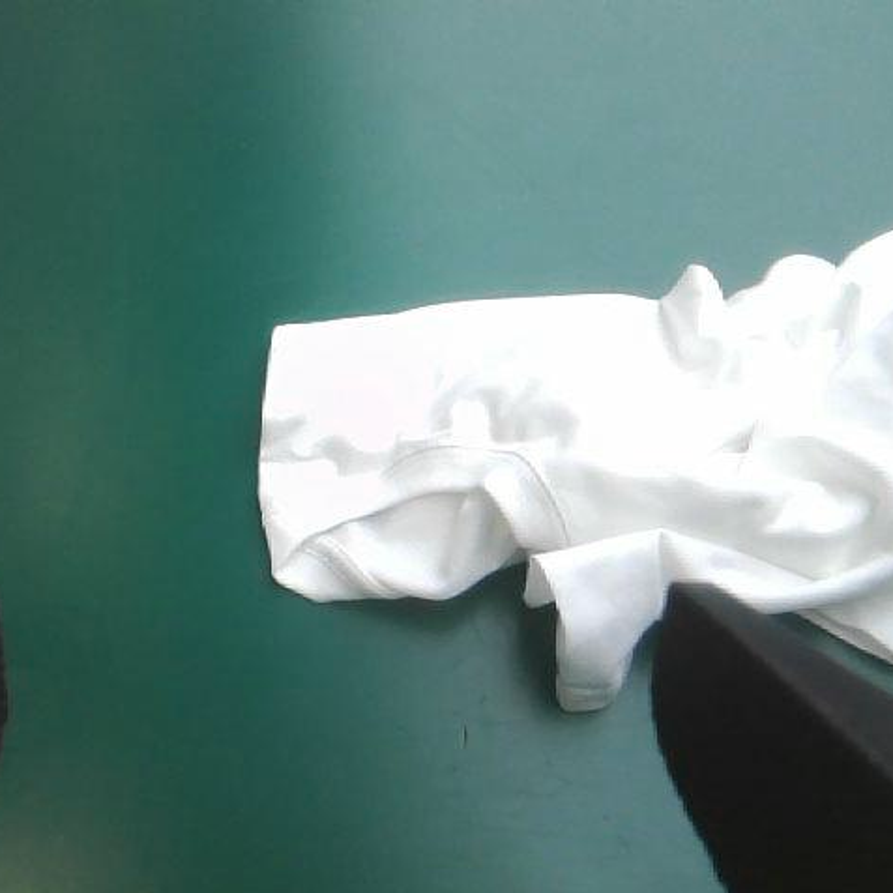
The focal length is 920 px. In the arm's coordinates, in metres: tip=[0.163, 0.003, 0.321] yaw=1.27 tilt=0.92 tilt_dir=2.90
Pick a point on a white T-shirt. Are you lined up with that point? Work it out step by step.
White T-shirt: at (629, 444)
Going straight down, the gripper lands at: (394, 862)
Gap right in the image ≈ 0.114 m
Gap up in the image ≈ 0.162 m
Image right, in the arm's axes = (cos(yaw), sin(yaw)) = (cos(1.27), sin(1.27)) = (0.296, 0.955)
Image up, in the arm's axes = (-sin(yaw), cos(yaw)) = (-0.955, 0.296)
Move = gap right × image right + gap up × image up = 0.114 × (0.296, 0.955) + 0.162 × (-0.955, 0.296) = (-0.121, 0.157) m
New position = tip + move = (0.163, 0.003) + (-0.121, 0.157) = (0.042, 0.160) m
Distance to move = √((-0.121)² + 0.157²) = 0.198 m
Lined up (within 0.02 m)? 0.198 ≥ 0.02, so no
